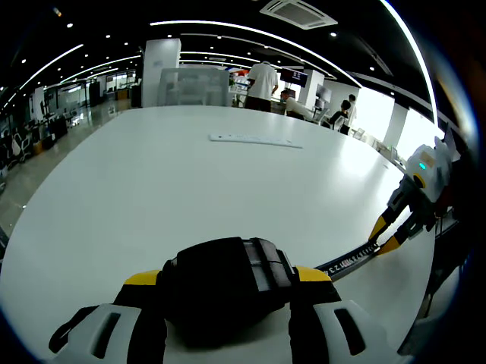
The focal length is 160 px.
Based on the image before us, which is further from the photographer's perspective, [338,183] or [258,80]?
[258,80]

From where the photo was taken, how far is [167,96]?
861 mm

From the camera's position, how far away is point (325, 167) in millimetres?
371

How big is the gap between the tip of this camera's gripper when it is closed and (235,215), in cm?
9.1

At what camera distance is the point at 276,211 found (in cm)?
21.9

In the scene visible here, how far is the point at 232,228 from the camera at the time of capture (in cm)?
18.6

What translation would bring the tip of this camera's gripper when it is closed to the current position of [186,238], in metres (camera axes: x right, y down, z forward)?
(-0.057, -0.007, 0.049)

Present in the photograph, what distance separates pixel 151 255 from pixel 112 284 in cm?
5.5

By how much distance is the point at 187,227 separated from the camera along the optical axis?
17.6 cm

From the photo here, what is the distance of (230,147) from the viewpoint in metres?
0.362

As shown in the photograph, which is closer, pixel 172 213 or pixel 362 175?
pixel 172 213

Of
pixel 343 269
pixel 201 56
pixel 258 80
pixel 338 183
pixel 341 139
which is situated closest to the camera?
pixel 343 269

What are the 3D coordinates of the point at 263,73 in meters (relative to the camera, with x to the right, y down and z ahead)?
(0.438, -1.909, 2.052)

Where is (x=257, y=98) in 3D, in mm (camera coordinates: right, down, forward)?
(339, -1499, 2256)

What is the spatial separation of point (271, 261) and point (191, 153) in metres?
0.286

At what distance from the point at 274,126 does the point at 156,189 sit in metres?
0.539

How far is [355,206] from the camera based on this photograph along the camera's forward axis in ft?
0.850

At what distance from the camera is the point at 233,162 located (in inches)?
12.13

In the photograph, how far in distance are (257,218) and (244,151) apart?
7.66 inches

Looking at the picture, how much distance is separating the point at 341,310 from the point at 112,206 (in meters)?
0.255

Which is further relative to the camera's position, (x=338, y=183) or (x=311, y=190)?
(x=338, y=183)

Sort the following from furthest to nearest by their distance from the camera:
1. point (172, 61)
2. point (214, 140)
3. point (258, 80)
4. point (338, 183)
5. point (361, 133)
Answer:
point (361, 133)
point (172, 61)
point (258, 80)
point (214, 140)
point (338, 183)

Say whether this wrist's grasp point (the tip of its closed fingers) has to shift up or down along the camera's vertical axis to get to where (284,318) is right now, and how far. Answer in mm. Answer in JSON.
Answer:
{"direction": "down", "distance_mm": 58}

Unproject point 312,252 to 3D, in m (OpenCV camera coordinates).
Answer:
(0.094, 0.074, 0.171)

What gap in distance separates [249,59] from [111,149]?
272.65 inches

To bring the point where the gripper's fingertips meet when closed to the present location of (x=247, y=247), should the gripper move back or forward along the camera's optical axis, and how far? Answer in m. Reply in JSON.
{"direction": "back", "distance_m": 0.037}

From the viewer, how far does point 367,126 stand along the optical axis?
361.2 centimetres
